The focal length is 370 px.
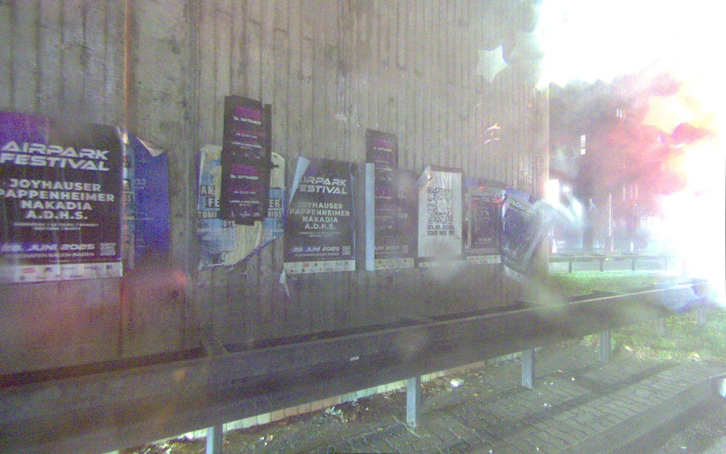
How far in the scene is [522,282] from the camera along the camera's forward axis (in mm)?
4153

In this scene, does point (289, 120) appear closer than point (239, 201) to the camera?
No

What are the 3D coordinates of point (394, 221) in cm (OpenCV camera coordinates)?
(25, -6, 323)

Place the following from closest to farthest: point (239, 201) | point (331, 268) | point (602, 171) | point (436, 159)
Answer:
point (239, 201), point (331, 268), point (436, 159), point (602, 171)

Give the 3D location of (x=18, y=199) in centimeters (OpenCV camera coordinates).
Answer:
(-178, -15, 191)

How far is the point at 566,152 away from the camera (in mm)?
44595

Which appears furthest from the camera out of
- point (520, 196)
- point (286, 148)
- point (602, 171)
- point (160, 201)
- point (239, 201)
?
point (602, 171)

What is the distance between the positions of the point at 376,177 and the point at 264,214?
102cm

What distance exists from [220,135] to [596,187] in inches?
1950

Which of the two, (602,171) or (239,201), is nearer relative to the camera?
(239,201)

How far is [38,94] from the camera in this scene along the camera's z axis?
1.97 m

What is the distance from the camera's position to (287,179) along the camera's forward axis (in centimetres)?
271

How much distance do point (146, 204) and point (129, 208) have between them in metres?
0.09

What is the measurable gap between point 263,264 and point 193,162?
0.79m

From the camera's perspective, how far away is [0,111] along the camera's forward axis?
186cm

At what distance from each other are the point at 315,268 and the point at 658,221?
63.6m

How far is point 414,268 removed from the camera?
3.33 metres

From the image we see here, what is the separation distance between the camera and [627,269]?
476 inches

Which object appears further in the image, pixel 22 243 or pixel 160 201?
pixel 160 201

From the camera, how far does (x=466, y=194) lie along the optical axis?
371 cm

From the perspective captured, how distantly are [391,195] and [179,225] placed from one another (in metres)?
1.63

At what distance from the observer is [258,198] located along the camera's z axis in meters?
2.54

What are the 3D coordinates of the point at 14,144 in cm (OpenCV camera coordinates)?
(-180, -42, 191)
